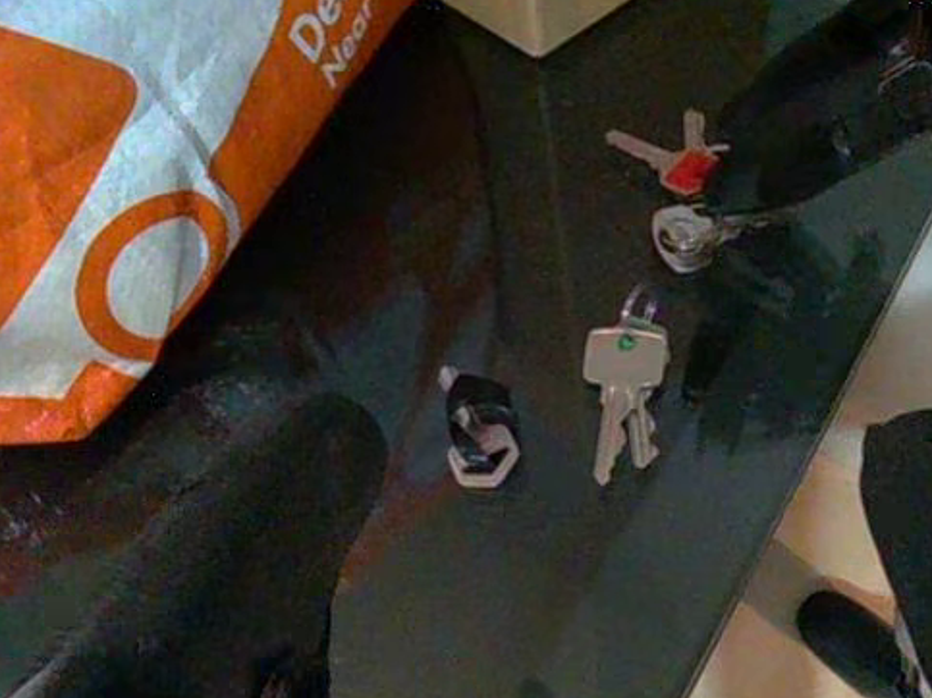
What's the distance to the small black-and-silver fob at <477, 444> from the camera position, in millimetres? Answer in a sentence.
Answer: Measured from the camera, the small black-and-silver fob at <477, 444> is 255 mm away.
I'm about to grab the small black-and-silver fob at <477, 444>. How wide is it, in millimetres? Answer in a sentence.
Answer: A gripper closing on the small black-and-silver fob at <477, 444> needs an opening of about 22 mm.
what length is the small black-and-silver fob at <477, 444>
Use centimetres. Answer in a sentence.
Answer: The longest measurement of the small black-and-silver fob at <477, 444> is around 3.9 cm.
